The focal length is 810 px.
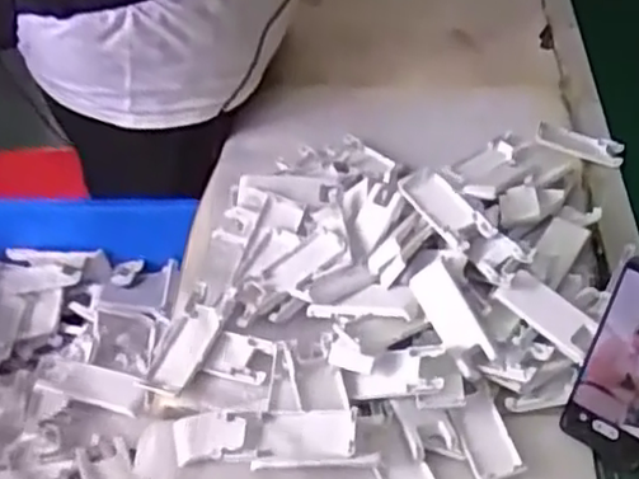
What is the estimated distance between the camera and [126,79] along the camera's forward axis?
0.984 metres

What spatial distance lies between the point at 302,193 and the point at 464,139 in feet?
1.031

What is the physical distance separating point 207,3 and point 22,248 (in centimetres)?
34.3

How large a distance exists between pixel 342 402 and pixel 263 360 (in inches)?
3.36

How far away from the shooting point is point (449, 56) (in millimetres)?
1109

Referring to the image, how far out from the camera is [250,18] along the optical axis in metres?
0.852

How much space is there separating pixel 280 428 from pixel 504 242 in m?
0.236

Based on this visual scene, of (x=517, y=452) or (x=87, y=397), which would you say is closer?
(x=517, y=452)

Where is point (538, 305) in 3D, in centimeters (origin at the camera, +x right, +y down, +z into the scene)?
(18.1, 5.4, 65.8)

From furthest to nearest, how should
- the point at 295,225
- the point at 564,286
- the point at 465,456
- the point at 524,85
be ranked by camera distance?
the point at 524,85
the point at 295,225
the point at 564,286
the point at 465,456

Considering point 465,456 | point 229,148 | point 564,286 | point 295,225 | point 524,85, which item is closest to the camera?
point 465,456

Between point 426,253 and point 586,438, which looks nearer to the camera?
point 586,438

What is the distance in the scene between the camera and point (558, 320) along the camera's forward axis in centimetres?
64.9

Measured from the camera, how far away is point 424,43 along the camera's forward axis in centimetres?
111.4

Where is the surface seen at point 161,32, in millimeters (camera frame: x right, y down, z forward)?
(-148, -208, 923)

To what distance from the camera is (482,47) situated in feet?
3.553

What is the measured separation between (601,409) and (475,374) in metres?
0.110

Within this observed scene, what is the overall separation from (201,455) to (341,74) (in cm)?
64.5

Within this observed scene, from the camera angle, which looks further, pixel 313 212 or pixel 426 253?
pixel 313 212

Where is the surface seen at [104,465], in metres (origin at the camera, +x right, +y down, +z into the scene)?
(-0.171, 0.190, 0.727)

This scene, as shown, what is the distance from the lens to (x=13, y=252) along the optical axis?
998 millimetres

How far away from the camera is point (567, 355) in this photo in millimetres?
633

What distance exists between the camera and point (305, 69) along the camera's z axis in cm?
119.6
